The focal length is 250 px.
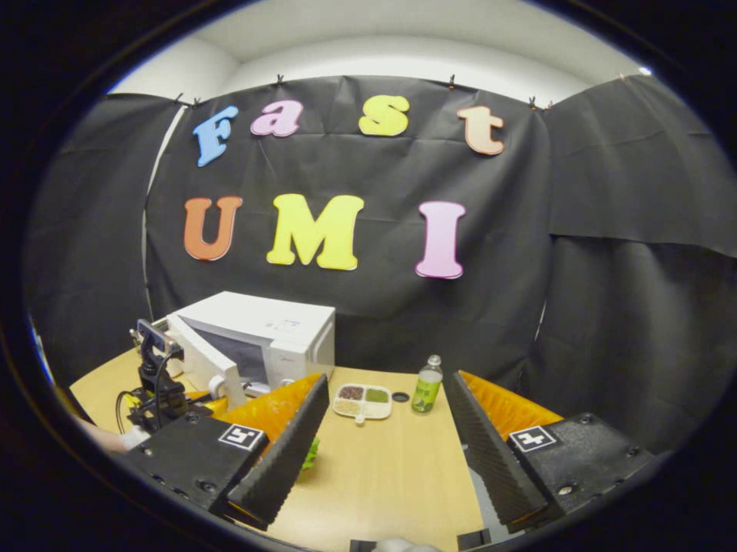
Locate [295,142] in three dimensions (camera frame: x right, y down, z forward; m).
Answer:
(-0.298, -0.602, 0.819)

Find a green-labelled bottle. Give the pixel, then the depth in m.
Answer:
(427, 383), 0.516 m

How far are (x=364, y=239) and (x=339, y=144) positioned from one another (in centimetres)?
43.9

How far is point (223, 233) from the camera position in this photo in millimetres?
880

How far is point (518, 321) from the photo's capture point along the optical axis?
30.66 inches

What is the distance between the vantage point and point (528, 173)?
2.372 ft

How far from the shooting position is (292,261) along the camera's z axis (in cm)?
90.2

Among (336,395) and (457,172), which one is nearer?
(336,395)

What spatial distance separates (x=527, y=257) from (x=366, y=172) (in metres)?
0.685

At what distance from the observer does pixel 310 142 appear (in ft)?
2.687

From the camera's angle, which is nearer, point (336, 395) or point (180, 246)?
point (336, 395)

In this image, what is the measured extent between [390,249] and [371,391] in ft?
1.756

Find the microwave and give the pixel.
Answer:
[274, 326]

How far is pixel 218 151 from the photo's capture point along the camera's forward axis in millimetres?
828

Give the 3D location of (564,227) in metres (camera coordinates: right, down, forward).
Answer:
(0.683, -0.202, 0.646)

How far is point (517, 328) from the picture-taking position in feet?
2.572

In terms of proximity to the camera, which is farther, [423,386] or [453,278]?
[453,278]

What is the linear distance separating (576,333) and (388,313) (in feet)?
2.170

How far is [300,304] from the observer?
72.9cm
